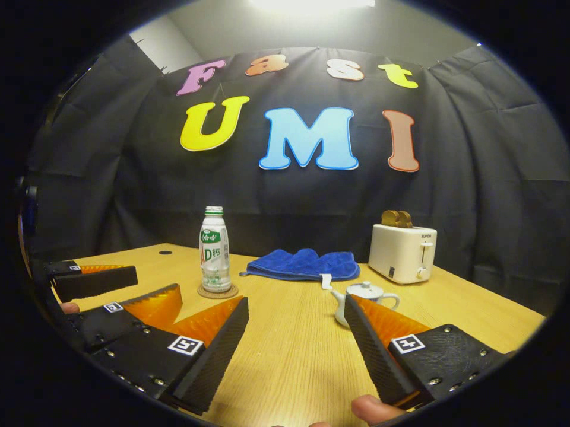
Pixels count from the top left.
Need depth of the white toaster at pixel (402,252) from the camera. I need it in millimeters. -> Along the camera's viewing axis, the white toaster at pixel (402,252) is 397mm out.
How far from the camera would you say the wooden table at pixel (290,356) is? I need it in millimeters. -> Judging by eye, the wooden table at pixel (290,356) is 171mm from the camera.
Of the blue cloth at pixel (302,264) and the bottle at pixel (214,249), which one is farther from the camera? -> Of the bottle at pixel (214,249) and the blue cloth at pixel (302,264), the more remote from the camera is the blue cloth.
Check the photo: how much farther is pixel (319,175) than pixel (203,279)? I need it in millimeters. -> Measured from the camera, pixel (319,175) sits behind pixel (203,279) by 310mm.
